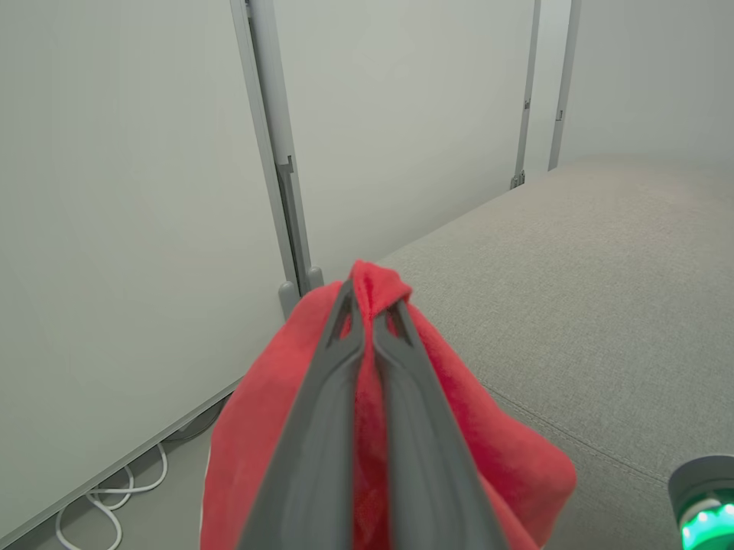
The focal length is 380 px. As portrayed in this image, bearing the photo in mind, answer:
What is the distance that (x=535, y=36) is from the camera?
4.170 feet

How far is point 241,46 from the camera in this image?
61.1cm

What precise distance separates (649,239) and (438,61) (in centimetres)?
68.8

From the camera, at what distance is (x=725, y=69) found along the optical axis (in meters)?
0.93

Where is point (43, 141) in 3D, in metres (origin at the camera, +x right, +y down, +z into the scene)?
(-0.413, -0.171, 0.467)

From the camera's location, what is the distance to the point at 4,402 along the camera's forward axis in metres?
0.52

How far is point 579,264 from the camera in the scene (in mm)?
539

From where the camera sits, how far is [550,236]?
625 mm

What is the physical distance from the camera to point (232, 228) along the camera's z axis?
0.70 meters

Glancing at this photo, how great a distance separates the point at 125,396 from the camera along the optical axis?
646 millimetres

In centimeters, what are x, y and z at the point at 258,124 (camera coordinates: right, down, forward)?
(-19.7, -27.5, 67.2)

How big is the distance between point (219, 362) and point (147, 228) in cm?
31.1

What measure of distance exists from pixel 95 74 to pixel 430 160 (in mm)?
806

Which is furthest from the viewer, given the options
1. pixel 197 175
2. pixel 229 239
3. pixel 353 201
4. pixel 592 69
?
pixel 592 69

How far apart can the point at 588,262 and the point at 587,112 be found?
3.379ft

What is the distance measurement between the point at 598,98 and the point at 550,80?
0.19 meters

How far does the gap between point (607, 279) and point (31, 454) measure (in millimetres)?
889

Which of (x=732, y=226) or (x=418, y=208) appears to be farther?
(x=418, y=208)

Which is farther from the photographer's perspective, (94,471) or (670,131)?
(670,131)

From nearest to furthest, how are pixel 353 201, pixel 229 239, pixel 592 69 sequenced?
pixel 229 239, pixel 353 201, pixel 592 69

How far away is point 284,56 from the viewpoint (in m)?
0.66

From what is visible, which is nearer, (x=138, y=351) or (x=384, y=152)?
(x=138, y=351)

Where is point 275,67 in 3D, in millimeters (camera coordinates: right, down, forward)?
(-164, -375, 659)
